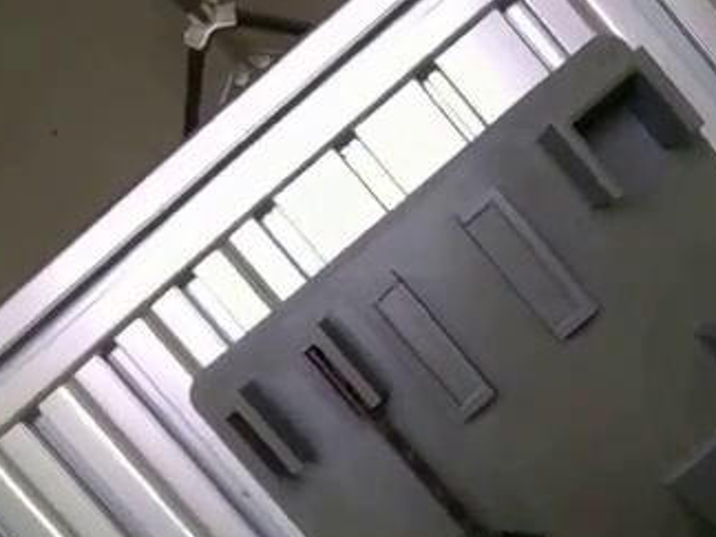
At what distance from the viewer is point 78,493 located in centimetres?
33.9

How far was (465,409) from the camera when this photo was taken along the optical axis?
0.31 metres

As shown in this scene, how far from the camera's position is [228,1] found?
820mm

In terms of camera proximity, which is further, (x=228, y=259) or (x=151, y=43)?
(x=151, y=43)

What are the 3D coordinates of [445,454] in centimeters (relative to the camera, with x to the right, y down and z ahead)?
(3.2, 6.8, 31.7)

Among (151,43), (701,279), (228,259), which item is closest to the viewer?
(701,279)

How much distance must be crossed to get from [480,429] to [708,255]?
10.5 centimetres

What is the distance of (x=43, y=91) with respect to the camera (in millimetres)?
1144

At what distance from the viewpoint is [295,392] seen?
0.32 meters

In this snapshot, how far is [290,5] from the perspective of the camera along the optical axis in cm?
111.0

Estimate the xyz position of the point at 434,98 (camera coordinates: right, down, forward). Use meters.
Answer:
(0.029, -0.063, 0.329)

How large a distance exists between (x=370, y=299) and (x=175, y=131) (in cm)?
87.4

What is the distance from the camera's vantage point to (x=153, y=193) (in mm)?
335

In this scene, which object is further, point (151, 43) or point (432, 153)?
point (151, 43)

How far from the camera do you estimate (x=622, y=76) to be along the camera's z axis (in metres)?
0.28

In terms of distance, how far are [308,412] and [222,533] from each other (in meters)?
0.06

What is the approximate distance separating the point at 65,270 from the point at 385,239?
122 millimetres

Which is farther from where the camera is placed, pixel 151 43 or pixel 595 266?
pixel 151 43

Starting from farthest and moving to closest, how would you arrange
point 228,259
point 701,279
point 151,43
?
point 151,43 → point 228,259 → point 701,279

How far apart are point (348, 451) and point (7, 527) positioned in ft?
0.46

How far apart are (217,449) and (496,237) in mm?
132

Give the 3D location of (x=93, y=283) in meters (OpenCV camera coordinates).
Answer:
(-0.100, 0.006, 0.341)

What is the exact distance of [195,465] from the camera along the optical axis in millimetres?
335
